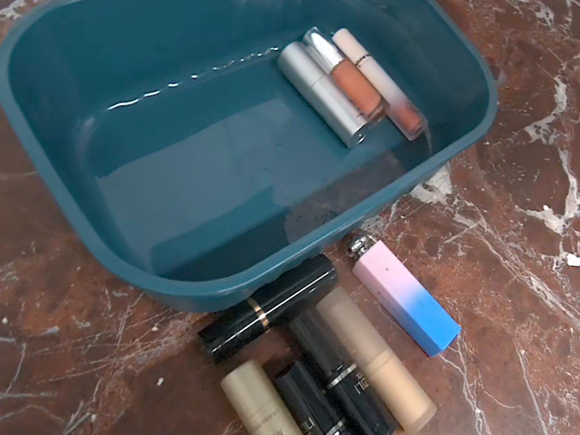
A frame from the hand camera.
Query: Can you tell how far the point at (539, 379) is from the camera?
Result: 0.251 m.
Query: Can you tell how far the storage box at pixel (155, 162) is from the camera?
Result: 0.284 m.
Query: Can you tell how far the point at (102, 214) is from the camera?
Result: 0.266 m.
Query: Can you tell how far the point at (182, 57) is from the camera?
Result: 0.302 m.
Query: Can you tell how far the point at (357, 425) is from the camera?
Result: 0.216 m.
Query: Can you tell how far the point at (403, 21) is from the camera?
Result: 0.311 m.
